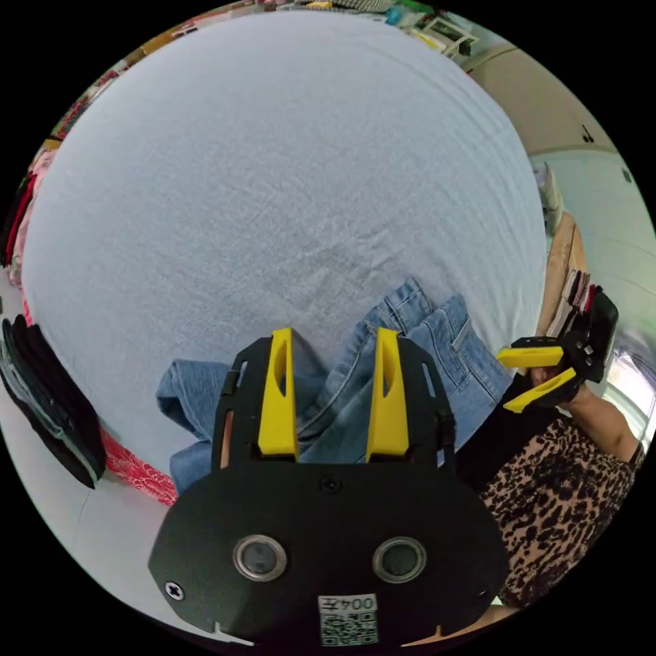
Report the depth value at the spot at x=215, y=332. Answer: Roughly 214 mm.
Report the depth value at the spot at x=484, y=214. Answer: Roughly 234 mm.
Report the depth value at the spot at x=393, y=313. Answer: Roughly 245 mm.
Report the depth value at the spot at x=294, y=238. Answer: Roughly 204 mm.
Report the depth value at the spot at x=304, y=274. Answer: Roughly 218 mm.
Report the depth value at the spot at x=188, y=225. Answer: Roughly 173 mm.
